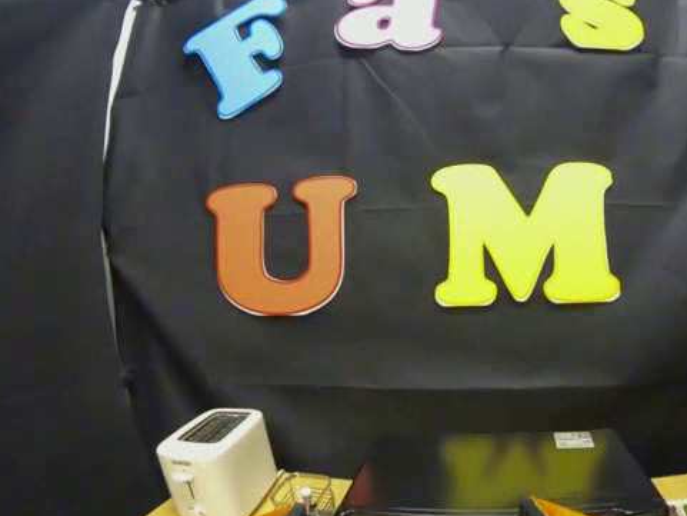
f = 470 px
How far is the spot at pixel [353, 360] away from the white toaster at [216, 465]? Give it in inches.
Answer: Around 12.7 inches, point to point.
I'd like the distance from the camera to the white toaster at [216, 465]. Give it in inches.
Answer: Around 21.1 inches.
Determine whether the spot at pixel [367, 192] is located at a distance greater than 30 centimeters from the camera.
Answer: Yep.
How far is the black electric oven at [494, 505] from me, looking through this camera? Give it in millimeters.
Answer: I'd estimate 325 millimeters.
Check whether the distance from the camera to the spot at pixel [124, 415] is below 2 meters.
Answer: Yep.
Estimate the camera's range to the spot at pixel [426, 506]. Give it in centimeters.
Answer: Estimated at 33.9 centimeters.
